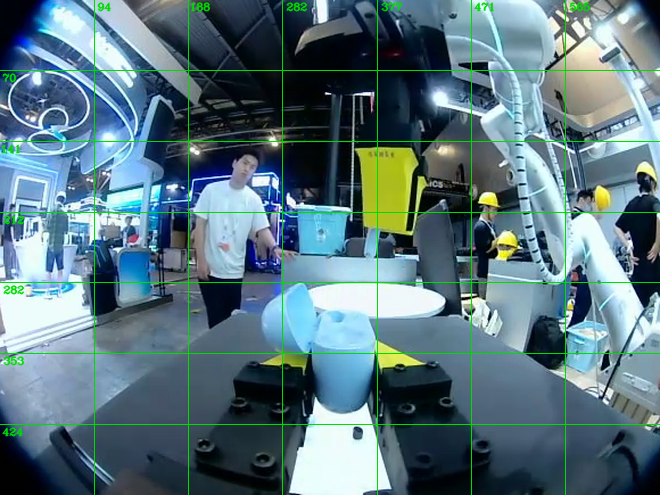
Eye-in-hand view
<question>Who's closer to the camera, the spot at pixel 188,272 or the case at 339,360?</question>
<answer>the case at 339,360</answer>
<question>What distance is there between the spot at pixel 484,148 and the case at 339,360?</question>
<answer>about 5.76 m</answer>
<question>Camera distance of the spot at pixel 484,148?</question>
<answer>about 4.17 m</answer>
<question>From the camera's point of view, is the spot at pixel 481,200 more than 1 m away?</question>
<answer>yes</answer>
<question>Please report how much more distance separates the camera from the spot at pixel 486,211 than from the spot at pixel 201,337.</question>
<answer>about 1.64 m</answer>
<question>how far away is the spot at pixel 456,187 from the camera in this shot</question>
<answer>about 5.04 m</answer>
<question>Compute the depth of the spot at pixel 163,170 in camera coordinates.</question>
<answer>about 2.66 m</answer>
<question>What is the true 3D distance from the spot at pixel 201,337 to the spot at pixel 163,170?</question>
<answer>about 3.30 m</answer>
